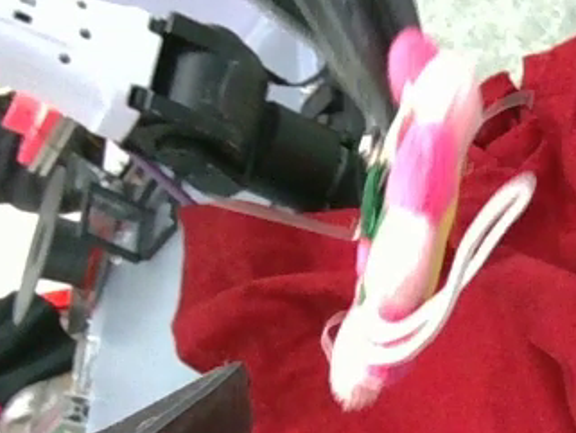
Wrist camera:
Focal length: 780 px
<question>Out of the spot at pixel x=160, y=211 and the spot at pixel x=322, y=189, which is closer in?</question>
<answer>The spot at pixel x=322, y=189</answer>
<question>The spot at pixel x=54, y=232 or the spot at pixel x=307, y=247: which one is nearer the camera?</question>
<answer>The spot at pixel x=307, y=247</answer>
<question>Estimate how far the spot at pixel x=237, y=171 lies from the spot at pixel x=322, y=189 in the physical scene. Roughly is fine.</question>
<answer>6 cm</answer>
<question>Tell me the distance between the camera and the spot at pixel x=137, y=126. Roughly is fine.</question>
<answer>48 cm</answer>
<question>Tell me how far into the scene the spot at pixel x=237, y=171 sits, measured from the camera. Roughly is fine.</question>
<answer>50 cm</answer>
